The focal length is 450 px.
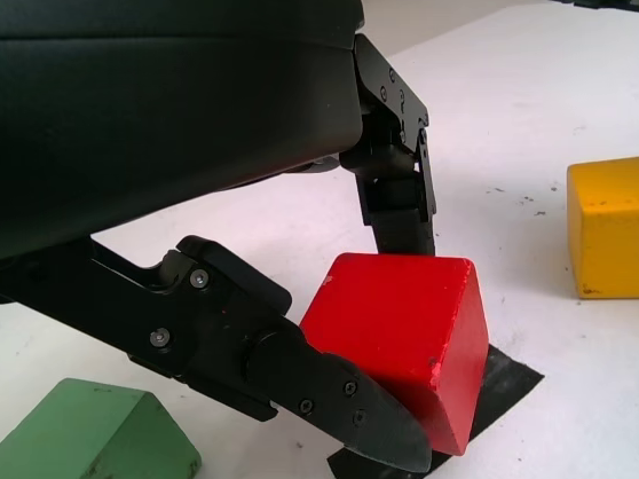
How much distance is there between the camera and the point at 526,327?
192 millimetres

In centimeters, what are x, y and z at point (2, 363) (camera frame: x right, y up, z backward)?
(-19.2, -7.5, -27.0)

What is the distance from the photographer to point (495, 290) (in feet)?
0.694

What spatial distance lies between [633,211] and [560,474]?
9.8 cm

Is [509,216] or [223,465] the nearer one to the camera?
[223,465]

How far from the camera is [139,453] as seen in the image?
0.148 m

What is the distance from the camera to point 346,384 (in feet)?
0.315

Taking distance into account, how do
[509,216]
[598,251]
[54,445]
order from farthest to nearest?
[509,216]
[598,251]
[54,445]

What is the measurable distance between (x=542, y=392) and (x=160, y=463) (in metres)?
0.143

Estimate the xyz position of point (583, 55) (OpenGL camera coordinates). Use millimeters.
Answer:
(227, 158, -382)

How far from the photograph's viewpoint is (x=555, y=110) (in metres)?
0.321

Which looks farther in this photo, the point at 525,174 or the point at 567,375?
the point at 525,174

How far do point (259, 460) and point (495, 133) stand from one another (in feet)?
0.861

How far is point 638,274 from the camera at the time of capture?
0.595 feet

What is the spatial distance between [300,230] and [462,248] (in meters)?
0.102

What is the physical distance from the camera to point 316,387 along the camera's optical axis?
0.093m

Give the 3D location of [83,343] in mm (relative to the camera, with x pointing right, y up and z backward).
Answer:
(-139, -61, -262)

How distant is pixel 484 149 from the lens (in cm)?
30.5

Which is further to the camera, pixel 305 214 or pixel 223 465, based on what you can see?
pixel 305 214

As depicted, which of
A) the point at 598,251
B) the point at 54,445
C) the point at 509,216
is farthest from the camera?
the point at 509,216

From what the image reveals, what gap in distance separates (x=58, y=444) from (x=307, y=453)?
8.5 centimetres

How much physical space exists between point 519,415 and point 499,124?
0.745 ft

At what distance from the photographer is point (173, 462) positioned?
163 millimetres
